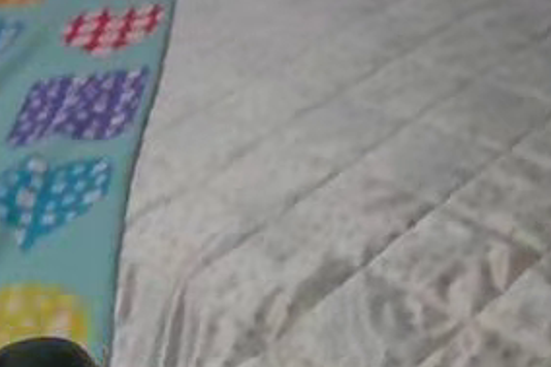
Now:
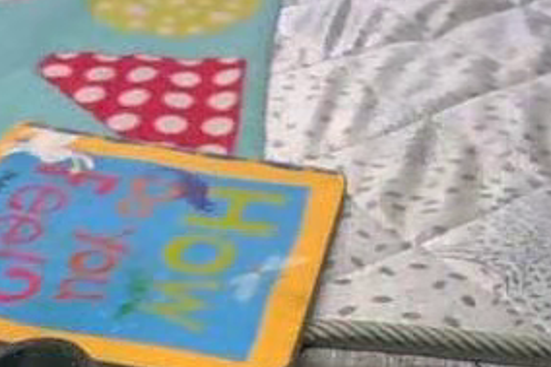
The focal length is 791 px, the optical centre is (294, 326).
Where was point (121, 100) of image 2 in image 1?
out of view
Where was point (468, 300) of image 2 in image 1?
out of view
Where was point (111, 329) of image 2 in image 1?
out of view
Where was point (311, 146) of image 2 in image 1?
out of view
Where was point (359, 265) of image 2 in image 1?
out of view
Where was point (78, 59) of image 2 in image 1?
out of view
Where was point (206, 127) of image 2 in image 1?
out of view
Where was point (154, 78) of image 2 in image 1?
out of view
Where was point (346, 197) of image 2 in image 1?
out of view
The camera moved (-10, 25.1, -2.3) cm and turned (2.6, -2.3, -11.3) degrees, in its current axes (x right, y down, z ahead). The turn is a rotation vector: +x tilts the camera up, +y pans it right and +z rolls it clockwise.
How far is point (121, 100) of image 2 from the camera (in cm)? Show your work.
Match in image 1: out of view, so can't triangulate
Depth ~ 47.9 cm
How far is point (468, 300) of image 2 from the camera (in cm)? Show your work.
Match in image 1: out of view, so can't triangulate
Depth ~ 35.5 cm
